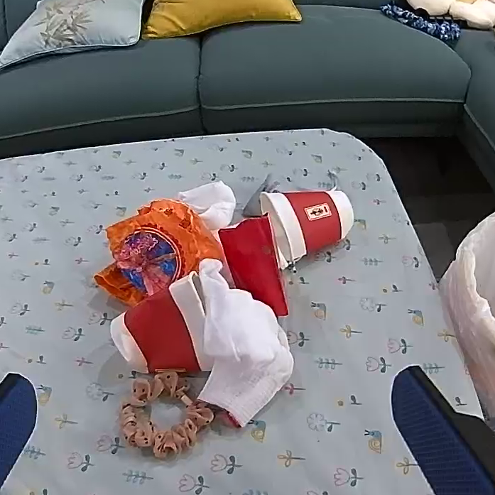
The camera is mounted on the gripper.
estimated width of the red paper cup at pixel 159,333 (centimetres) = 8
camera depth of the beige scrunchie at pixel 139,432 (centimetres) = 33
